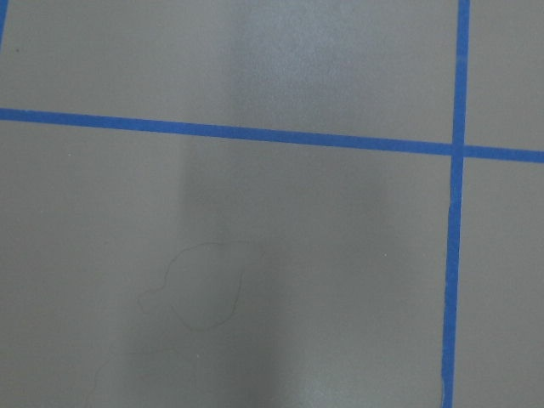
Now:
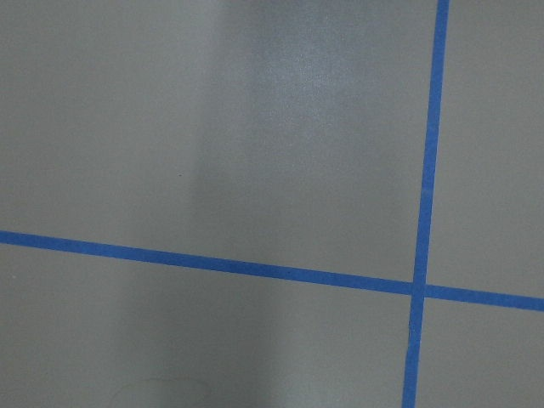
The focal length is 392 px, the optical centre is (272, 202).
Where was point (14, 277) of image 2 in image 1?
[69, 155]
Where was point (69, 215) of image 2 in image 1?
[120, 95]
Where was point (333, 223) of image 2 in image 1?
[374, 92]
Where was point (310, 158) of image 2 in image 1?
[349, 32]
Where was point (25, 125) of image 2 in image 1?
[72, 12]
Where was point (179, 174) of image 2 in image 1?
[224, 52]
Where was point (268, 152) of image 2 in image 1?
[308, 28]
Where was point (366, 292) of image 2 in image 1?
[408, 155]
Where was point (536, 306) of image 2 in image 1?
out of view
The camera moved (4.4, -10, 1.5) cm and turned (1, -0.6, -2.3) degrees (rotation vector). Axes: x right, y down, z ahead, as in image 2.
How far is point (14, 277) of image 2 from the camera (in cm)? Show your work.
In image 1: (69, 155)
Lens distortion: small
With the camera's turn undone = (69, 155) rotated by (-1, 0.6, 2.3) degrees = (76, 154)
Shift in y = 154 - 277 = -123 px
Pixels from centre = 154 - 202 = -48 px
Depth = (focal length * move down - pixels from centre * move ahead) / shift = (392 * (-10) - (-48) * 1.5) / (-123) = (-3920 - (-72)) / (-123) = -3848 / (-123) = 31.3 cm
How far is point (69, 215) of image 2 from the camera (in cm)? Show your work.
In image 1: (120, 95)
Lens distortion: small
With the camera's turn undone = (120, 95) rotated by (-1, 0.6, 2.3) degrees = (130, 97)
Shift in y = 97 - 215 = -118 px
Pixels from centre = 97 - 202 = -105 px
Depth = (focal length * move down - pixels from centre * move ahead) / shift = (392 * (-10) - (-105) * 1.5) / (-118) = (-3920 - (-157.5)) / (-118) = -3762.5 / (-118) = 31.9 cm
